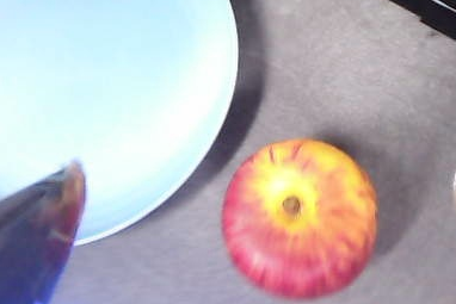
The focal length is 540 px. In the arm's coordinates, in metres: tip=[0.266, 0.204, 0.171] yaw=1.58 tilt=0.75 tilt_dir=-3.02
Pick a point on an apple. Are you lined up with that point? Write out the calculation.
Apple: pixel (297, 218)
Where the gripper would land if lowered vertically: (295, 221)
Gap right in the image ≈ 0.001 m
Gap up in the image ≈ 0.002 m
Image right, in the arm's axes = (cos(yaw), sin(yaw)) = (cos(1.58), sin(1.58)) = (-0.009, 1.000)
Image up, in the arm's axes = (-sin(yaw), cos(yaw)) = (-1.000, -0.009)
Move = gap right × image right + gap up × image up = 0.001 × (-0.009, 1.000) + 0.002 × (-1.000, -0.009) = (-0.002, 0.001) m
Target = tip + move = (0.266, 0.204) + (-0.002, 0.001) = (0.264, 0.205) m
Distance to move = √((-0.002)² + 0.001²) = 0.002 m
Lined up (within 0.02 m)? 0.002 < 0.02, so yes
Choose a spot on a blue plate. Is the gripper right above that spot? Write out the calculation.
Blue plate: pixel (61, 70)
Where the gripper would land if lowered vertically: (295, 221)
Gap right in the image ≈ -0.142 m
Gap up in the image ≈ 0.094 m
Image right, in the arm's axes = (cos(yaw), sin(yaw)) = (cos(1.58), sin(1.58)) = (-0.009, 1.000)
Image up, in the arm's axes = (-sin(yaw), cos(yaw)) = (-1.000, -0.009)
Move = gap right × image right + gap up × image up = -0.142 × (-0.009, 1.000) + 0.094 × (-1.000, -0.009) = (-0.093, -0.143) m
Target = tip + move = (0.266, 0.204) + (-0.093, -0.143) = (0.173, 0.061) m
Distance to move = √((-0.093)² + (-0.143)²) = 0.171 m
Lined up (within 0.02 m)? 0.171 ≥ 0.02, so no
